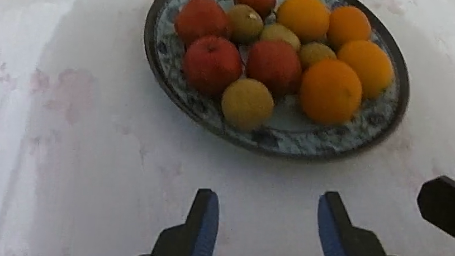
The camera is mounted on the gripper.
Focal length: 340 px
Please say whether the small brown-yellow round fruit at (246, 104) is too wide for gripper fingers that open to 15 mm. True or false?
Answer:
True
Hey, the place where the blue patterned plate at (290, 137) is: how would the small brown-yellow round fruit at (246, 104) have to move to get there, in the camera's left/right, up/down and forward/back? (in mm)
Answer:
23 right; 17 down; 17 forward
